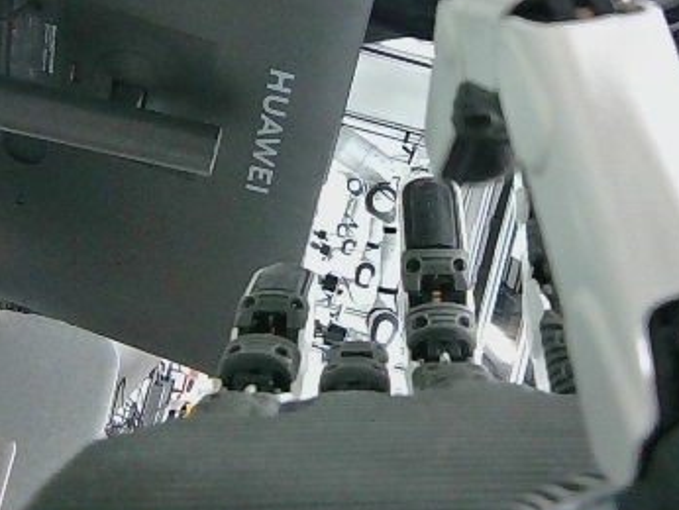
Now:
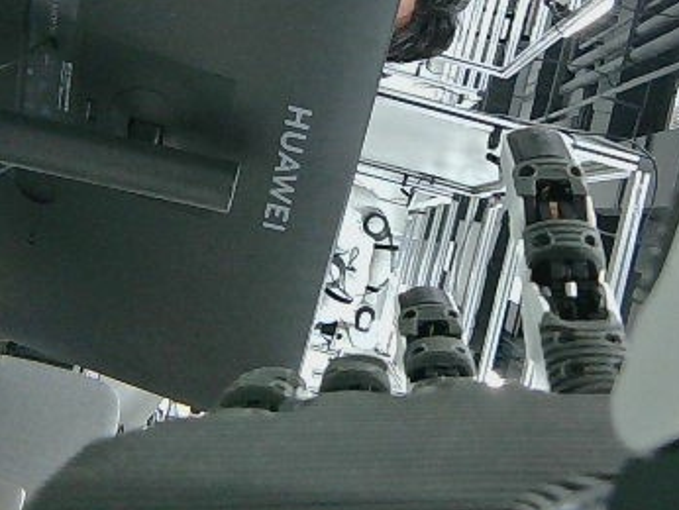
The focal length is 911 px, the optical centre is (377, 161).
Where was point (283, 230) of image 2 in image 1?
[267, 192]
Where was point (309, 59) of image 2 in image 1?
[290, 23]
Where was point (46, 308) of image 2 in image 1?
[35, 268]
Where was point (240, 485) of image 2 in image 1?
on the gripper
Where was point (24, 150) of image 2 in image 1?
[6, 113]
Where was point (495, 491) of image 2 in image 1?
on the gripper
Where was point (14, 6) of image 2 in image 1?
out of view
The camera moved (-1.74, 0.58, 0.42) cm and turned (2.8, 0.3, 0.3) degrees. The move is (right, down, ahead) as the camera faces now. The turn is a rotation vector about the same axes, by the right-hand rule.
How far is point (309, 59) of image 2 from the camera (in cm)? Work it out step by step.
Same point in image 1: (290, 23)
Lens distortion: small
Corrected for the turn = (290, 23) rotated by (-2.8, -0.3, -0.3) degrees = (285, 69)
Shift in x = 285 - 309 = -24 px
Pixels from centre = 285 - 377 = -92 px
Depth = (focal length · move right - pixels from centre · move ahead) / shift = (911 · (-1.74) - (-92) · 0.42) / (-24) = (-1585.14 - (-38.64)) / (-24) = -1546.5 / (-24) = 64.4 cm
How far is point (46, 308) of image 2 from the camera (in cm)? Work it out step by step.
Same point in image 1: (35, 268)
Lens distortion: small
Corrected for the turn = (35, 268) rotated by (-2.8, -0.3, -0.3) degrees = (28, 316)
Shift in x = 28 - 46 = -18 px
Pixels from centre = 28 - 377 = -349 px
Depth = (focal length · move right - pixels from centre · move ahead) / shift = (911 · (-1.74) - (-349) · 0.42) / (-18) = (-1585.14 - (-146.58)) / (-18) = -1438.56 / (-18) = 79.9 cm
